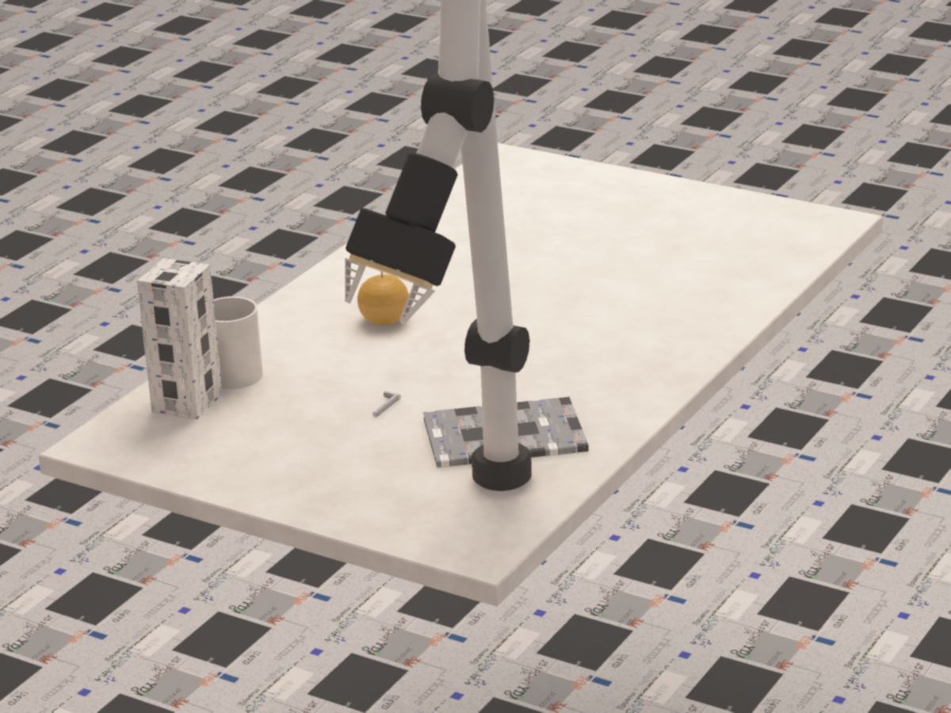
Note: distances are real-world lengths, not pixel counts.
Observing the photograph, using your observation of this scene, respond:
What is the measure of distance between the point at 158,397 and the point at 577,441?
56.4cm

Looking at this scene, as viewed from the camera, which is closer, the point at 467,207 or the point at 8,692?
the point at 467,207

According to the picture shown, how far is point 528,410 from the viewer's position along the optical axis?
3.222 metres

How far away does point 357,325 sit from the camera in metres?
3.483

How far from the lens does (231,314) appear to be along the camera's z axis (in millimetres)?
3358

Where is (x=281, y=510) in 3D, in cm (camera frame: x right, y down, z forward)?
(-23.9, 19.0, 303.7)

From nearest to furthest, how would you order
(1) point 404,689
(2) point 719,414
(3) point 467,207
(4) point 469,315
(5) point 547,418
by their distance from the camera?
(3) point 467,207 → (5) point 547,418 → (4) point 469,315 → (1) point 404,689 → (2) point 719,414

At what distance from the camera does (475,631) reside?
4.451 m

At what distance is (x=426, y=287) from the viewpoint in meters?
2.660

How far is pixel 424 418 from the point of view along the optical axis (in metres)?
3.231

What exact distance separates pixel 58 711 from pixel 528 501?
1.536 metres

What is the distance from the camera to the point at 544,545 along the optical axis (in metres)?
2.954

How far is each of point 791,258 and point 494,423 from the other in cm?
77.7

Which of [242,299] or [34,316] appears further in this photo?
[34,316]

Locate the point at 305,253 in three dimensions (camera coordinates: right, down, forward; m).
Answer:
(-0.409, -0.249, 5.930)

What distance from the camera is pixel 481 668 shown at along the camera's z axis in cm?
434.6

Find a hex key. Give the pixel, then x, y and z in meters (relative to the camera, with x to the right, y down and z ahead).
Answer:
(387,403), at (-0.116, 0.062, 3.260)

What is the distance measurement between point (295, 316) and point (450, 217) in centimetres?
39.5

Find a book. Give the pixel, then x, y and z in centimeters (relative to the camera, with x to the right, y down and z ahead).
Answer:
(534, 430), at (7.6, 9.6, 317.4)
